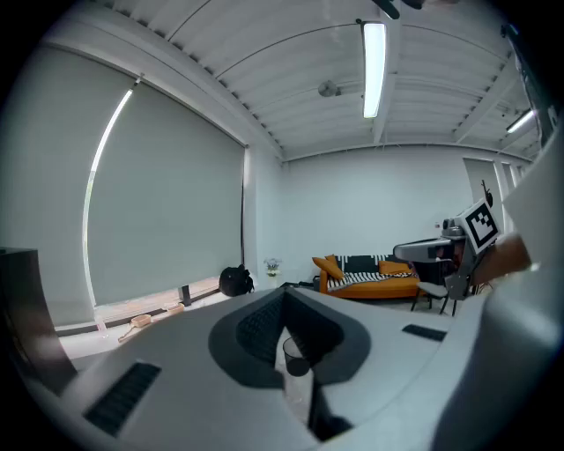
Ranking pixel (199, 132) and pixel (395, 195) by distance from the camera, which comes out farther? pixel (395, 195)
Estimate, in the real 3D scene, the distance from pixel (352, 266) to pixel (199, 132). 2.95 metres
What distance separates pixel (338, 251) from pixel (211, 272)? 2.08 metres
